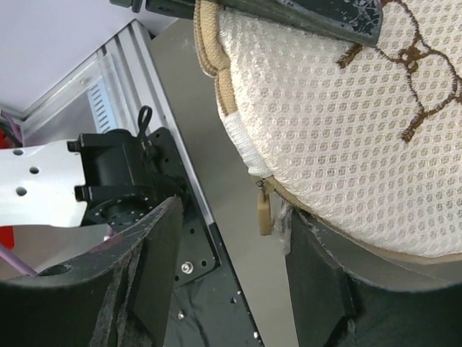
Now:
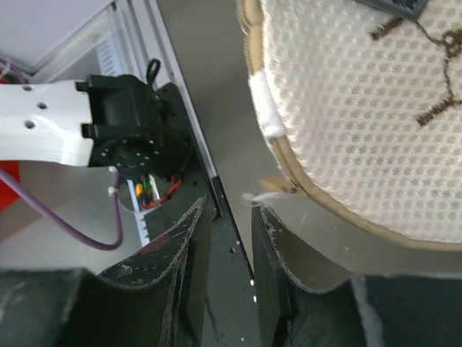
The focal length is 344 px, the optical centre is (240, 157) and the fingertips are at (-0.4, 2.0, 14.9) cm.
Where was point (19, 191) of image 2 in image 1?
[2, 253]
